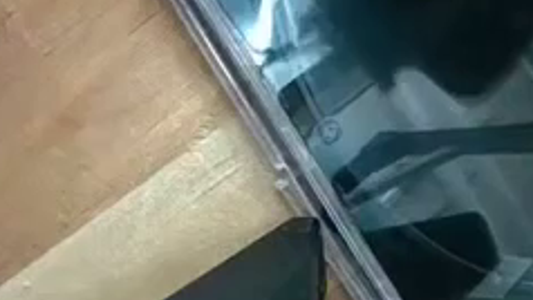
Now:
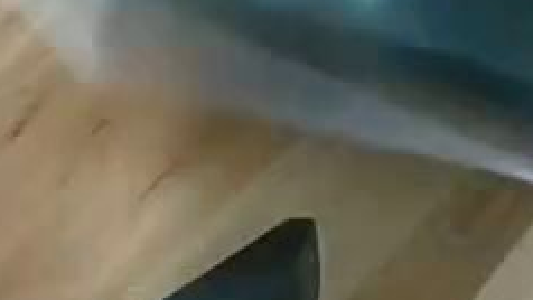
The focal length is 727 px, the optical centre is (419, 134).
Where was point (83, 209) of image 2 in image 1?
[158, 51]
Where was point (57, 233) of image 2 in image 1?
[131, 72]
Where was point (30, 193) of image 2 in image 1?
[107, 27]
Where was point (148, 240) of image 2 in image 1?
[219, 92]
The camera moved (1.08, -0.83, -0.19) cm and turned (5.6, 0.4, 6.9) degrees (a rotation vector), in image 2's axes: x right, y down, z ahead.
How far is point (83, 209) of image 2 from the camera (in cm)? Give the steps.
Same point in image 1: (158, 51)
Lens distortion: small
With the camera's turn undone = (158, 51) rotated by (-5.6, -0.4, -6.9) degrees = (150, 154)
Disparity in x = 150 - 83 = 67 px
Pixels from centre = 150 - 419 = -269 px
Depth = (focal length * move right - pixels from centre * move ahead) / disparity = (727 * 1.08 - (-269) * (-0.19)) / 67 = (785.16 - 51.11) / 67 = 734.05 / 67 = 11.0 cm
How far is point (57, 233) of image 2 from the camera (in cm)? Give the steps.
Same point in image 1: (131, 72)
Lens distortion: small
With the camera's turn undone = (131, 72) rotated by (-5.6, -0.4, -6.9) degrees = (124, 178)
Disparity in x = 124 - 57 = 67 px
Pixels from centre = 124 - 419 = -295 px
Depth = (focal length * move right - pixels from centre * move ahead) / disparity = (727 * 1.08 - (-295) * (-0.19)) / 67 = (785.16 - 56.05) / 67 = 729.11 / 67 = 10.9 cm
